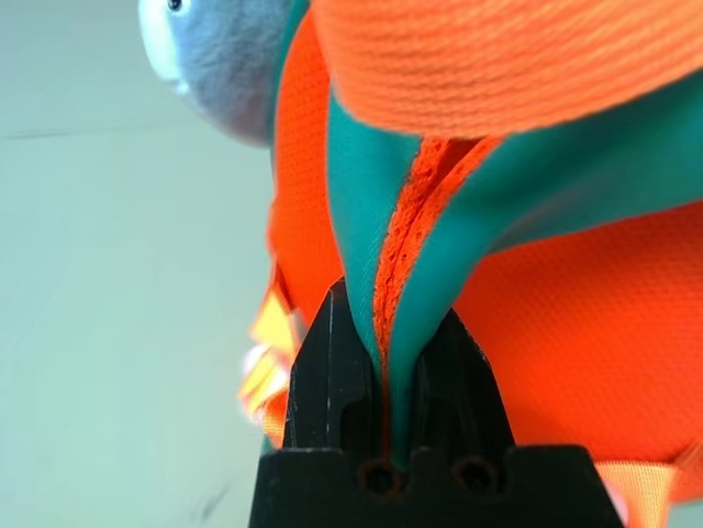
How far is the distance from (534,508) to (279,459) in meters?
0.035

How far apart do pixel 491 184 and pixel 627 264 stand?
6.2 cm

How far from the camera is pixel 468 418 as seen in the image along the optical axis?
7.4 cm

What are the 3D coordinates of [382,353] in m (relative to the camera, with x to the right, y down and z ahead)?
(0.007, 0.017, 0.084)

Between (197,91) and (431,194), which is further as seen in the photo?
(197,91)

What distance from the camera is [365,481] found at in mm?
63

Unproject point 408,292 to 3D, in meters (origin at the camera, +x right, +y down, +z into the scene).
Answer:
(0.011, 0.005, 0.078)

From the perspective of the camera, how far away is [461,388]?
8.0cm

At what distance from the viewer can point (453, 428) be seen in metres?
0.076

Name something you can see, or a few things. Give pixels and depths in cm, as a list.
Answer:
- grey plush toy (220, 56): 14.4 cm

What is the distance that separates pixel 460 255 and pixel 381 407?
0.035 metres

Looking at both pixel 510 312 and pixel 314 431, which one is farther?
pixel 510 312

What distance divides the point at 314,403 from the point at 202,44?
4.86 inches

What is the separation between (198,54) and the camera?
0.467 feet

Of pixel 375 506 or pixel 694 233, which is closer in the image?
pixel 375 506

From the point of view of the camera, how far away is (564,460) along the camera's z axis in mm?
62

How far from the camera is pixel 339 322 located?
93 mm

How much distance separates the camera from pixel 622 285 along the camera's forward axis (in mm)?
110
